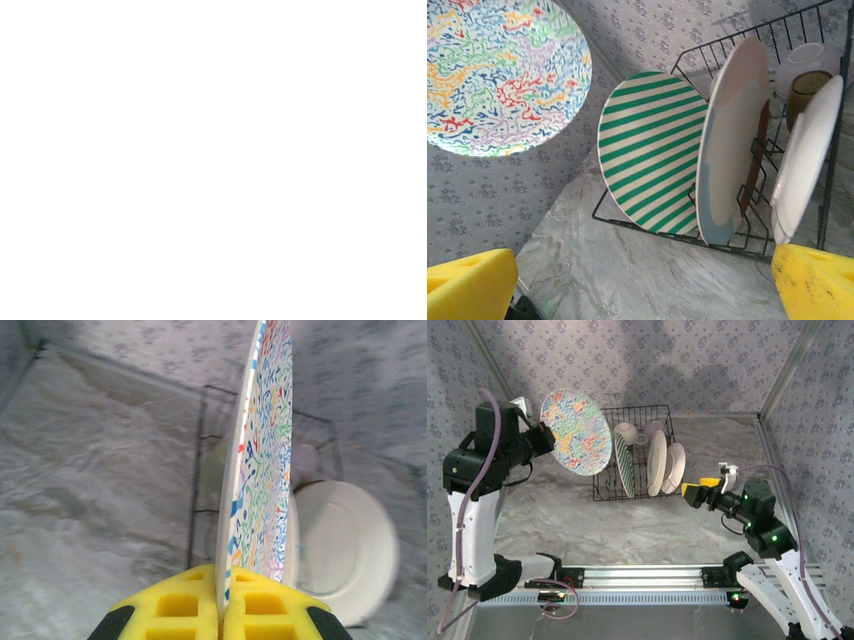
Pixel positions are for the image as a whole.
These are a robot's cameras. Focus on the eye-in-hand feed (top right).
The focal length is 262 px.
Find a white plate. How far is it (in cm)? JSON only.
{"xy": [804, 166], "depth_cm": 21.8}
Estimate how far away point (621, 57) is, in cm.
92.1
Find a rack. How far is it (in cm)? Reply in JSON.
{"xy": [679, 237], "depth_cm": 32.2}
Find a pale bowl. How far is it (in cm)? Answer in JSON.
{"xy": [811, 60], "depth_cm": 40.1}
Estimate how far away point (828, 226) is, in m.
0.33
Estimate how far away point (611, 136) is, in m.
0.35
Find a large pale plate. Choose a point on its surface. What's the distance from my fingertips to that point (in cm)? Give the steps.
Where the fingertips would meet: at (644, 258), depth ≈ 9.3 cm
Large pale plate: at (730, 146), depth ≈ 29.2 cm
Forward = object depth - fingertip depth = 29.2 - 9.3 = 19.9 cm
Right of the fingertips ≈ 9.9 cm
Down from the fingertips ≈ -5.0 cm
Distance = √(forward² + right² + down²) = √(19.9² + 9.9² + (-5.0)²) = 22.8 cm
